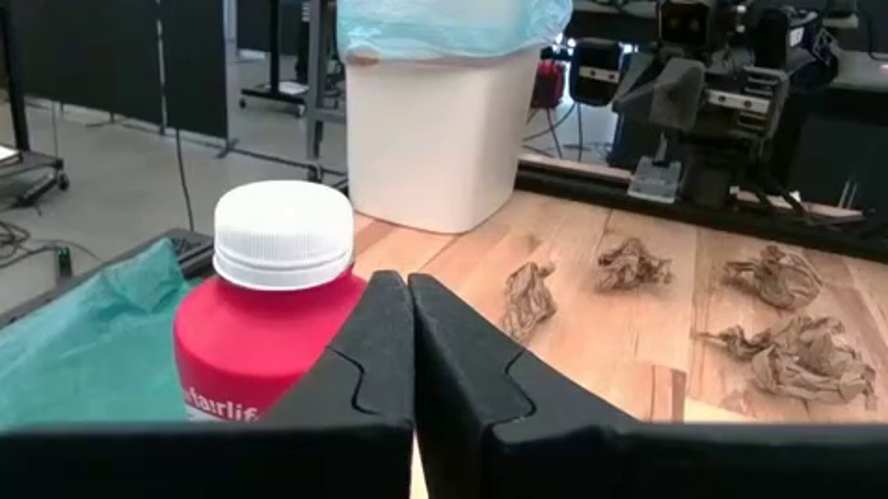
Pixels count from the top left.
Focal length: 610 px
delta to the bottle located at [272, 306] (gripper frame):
3.4 centimetres to the left, 2.8 centimetres down, 4.8 centimetres forward.
